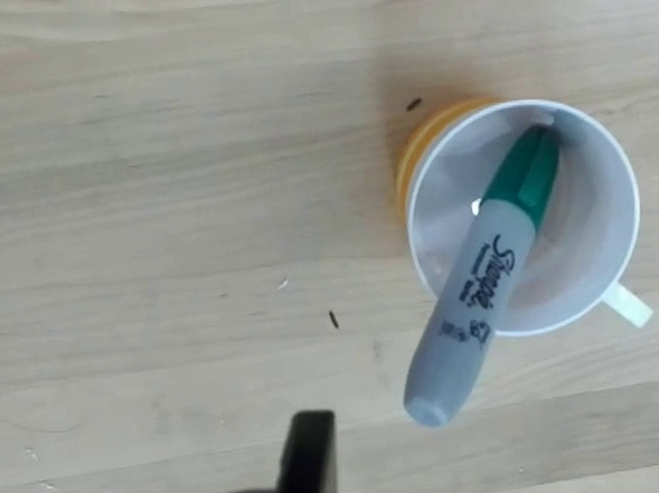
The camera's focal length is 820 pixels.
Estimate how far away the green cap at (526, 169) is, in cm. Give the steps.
Physical size ≈ 1.9 cm
Endpoints: (505, 158), (553, 184)
Size in the image = sqrt((553 - 505)^2 + (184 - 158)^2) = 55 px
Distance = focal length * physical size / size in the image = 820 * 1.9 / 55 = 28.3 cm
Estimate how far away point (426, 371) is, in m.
0.233
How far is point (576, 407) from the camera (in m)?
0.372
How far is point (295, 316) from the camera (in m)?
0.343
